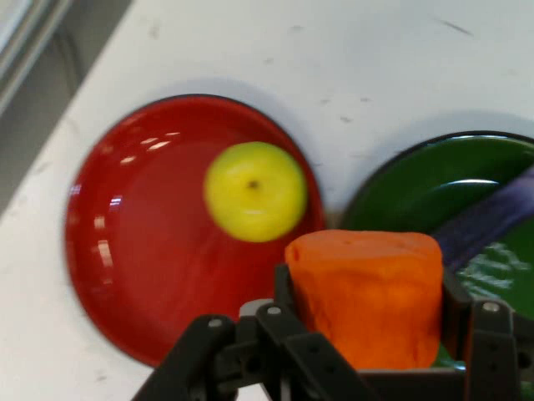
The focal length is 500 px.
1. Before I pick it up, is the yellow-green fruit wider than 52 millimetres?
Yes
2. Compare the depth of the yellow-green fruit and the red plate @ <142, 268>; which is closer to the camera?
The yellow-green fruit
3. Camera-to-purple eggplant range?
Approximately 371 millimetres
